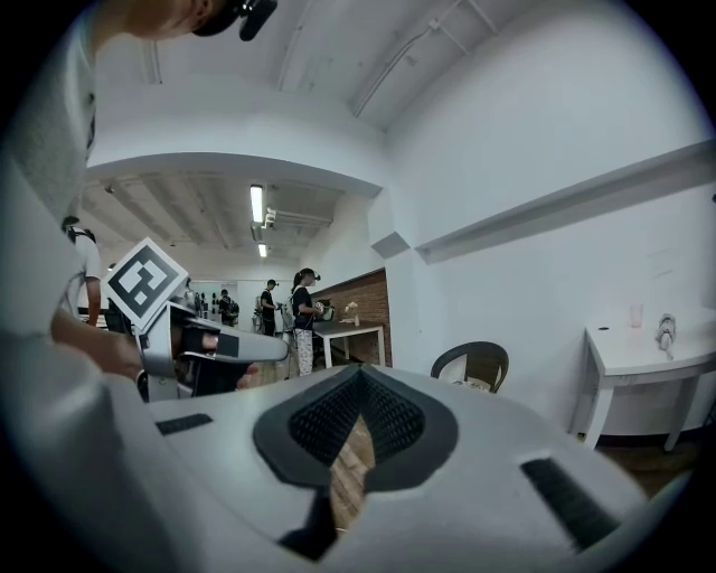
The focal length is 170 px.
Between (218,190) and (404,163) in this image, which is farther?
(218,190)

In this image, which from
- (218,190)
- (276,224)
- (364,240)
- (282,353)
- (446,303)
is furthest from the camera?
(276,224)

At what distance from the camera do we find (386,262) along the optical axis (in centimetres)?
174.2

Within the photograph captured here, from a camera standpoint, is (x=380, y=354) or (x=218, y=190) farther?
(x=218, y=190)

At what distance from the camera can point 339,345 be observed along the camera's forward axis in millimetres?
3293

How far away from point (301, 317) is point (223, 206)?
353.9 cm

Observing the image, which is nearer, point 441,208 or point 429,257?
point 441,208

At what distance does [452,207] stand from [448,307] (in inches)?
30.86

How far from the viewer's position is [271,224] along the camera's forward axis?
10.823 feet

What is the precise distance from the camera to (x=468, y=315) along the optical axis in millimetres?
1134

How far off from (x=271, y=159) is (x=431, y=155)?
1.320 metres

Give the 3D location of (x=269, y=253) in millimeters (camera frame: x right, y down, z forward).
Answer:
(-3356, -1051, 5766)

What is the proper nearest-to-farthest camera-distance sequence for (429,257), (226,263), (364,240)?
(429,257), (364,240), (226,263)

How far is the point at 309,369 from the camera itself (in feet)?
6.468

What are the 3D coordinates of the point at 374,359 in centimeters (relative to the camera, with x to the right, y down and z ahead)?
(20.7, 110.4, 224.8)

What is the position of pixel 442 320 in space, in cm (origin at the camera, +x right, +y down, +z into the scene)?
(70.9, 33.3, 133.9)

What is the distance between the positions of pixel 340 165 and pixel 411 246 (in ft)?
3.176

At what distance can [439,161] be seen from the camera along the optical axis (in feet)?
3.725

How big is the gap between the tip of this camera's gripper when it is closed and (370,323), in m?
2.146

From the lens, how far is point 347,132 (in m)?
1.429

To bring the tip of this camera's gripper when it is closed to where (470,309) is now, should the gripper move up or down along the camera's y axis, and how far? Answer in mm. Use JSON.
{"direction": "down", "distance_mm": 155}

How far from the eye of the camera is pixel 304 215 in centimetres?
318.6

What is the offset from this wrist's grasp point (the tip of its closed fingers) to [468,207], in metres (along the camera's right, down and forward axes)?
(0.744, -0.557, 0.869)

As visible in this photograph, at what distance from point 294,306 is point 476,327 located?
192.4cm

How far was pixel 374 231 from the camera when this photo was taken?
167.0 cm

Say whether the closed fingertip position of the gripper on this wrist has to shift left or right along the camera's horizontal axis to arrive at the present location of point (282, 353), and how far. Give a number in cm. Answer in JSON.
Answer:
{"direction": "left", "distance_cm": 7.6}

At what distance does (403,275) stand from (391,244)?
0.316 meters
